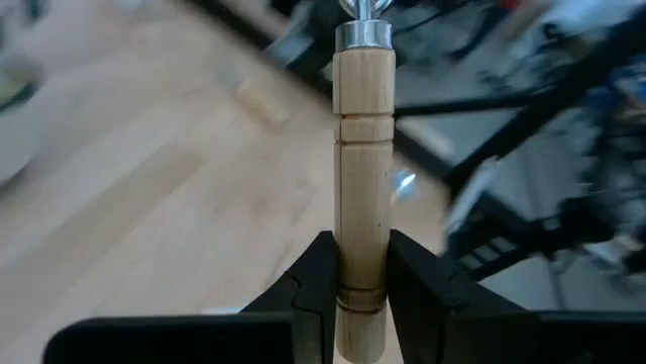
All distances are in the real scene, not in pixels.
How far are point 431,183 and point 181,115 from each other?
0.464 metres

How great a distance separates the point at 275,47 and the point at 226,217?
0.393 metres

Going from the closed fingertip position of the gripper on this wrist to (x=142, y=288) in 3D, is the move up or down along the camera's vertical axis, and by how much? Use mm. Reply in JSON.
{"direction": "down", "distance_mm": 72}

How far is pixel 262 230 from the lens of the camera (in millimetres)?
387

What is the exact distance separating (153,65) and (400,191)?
1.419 feet

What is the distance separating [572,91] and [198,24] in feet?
2.020

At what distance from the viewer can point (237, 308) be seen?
0.318 m

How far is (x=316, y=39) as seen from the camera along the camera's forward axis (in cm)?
57.9

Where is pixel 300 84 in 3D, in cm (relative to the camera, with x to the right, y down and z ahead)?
(-4.8, -19.2, 62.1)

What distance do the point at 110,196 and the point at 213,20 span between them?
0.424 m

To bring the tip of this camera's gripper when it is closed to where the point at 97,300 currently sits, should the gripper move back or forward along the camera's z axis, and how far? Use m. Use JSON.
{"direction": "forward", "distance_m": 0.155}

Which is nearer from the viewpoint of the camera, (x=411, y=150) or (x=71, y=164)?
(x=71, y=164)

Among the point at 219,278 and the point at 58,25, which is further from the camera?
the point at 58,25

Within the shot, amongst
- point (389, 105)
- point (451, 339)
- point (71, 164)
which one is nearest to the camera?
point (451, 339)

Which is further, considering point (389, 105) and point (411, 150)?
point (411, 150)

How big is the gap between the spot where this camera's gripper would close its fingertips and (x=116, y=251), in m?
0.275

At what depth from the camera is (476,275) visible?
731mm

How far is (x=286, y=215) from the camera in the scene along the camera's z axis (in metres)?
0.418

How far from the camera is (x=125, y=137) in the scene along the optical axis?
0.370 meters

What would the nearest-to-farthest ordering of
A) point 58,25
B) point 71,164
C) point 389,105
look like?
1. point 389,105
2. point 71,164
3. point 58,25

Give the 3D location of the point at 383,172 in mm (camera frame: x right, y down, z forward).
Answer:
(16, -4, 91)

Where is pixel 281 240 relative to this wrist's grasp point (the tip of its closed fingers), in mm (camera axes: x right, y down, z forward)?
(-63, 46, 282)

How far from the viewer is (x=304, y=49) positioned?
25.12 inches

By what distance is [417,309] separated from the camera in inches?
2.85

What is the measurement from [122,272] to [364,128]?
0.291 meters

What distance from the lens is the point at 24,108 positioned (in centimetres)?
33.0

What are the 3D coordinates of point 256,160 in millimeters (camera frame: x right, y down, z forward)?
(-95, -35, 450)
